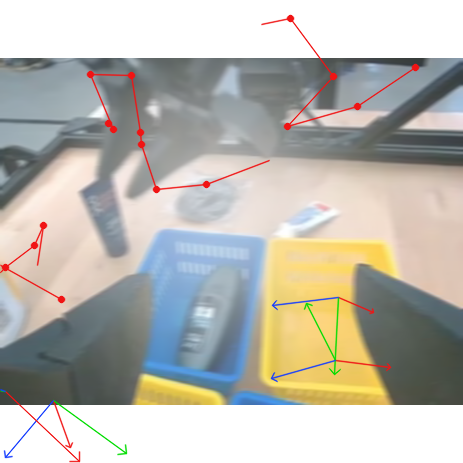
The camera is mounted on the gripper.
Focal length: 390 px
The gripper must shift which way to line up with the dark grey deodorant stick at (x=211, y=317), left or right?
Left

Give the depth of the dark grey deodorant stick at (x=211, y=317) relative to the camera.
About 339 mm

